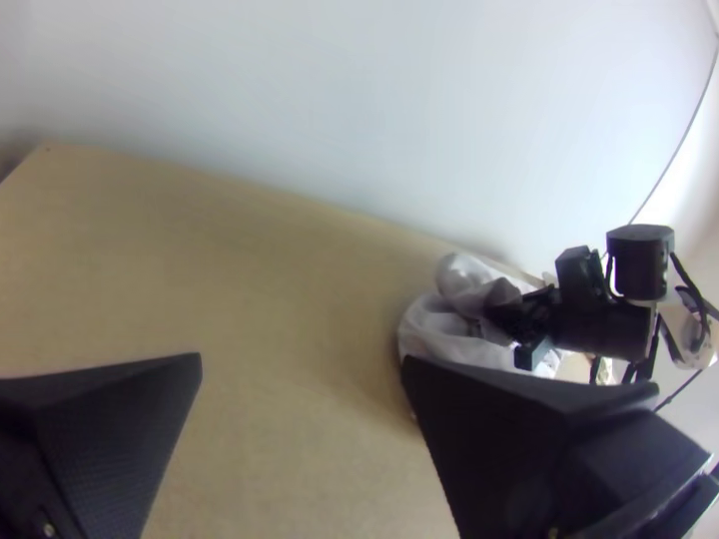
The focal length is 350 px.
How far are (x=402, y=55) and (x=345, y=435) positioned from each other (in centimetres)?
55.0

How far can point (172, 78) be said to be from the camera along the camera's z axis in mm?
426

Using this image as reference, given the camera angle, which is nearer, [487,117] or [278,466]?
[278,466]

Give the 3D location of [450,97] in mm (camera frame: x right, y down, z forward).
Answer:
(178, -311, 562)

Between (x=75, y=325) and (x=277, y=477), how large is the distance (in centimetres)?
20.4

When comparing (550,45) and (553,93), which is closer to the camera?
(550,45)

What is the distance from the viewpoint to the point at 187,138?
504mm

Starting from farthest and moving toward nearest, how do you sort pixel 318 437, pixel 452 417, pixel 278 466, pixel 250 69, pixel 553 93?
1. pixel 553 93
2. pixel 250 69
3. pixel 318 437
4. pixel 278 466
5. pixel 452 417

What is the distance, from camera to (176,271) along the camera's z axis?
0.30 metres

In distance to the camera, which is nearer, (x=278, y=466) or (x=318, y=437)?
(x=278, y=466)

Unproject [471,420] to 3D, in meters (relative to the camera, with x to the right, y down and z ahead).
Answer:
(0.028, 0.035, 0.073)

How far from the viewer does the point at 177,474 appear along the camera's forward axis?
0.587ft

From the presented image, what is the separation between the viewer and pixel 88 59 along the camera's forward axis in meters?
0.35

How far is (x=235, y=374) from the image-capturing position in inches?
10.23

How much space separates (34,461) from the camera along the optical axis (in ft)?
0.09

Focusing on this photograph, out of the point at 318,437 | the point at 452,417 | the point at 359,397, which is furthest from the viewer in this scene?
the point at 359,397

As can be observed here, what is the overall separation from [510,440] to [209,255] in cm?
34.3

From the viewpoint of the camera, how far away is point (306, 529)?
19.3cm

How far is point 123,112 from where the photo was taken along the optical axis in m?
0.43

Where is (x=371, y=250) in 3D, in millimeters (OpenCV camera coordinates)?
(18, -28, 498)

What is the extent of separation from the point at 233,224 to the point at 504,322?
0.34 m

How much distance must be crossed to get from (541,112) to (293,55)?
515 mm

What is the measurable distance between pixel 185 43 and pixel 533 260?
1000 millimetres
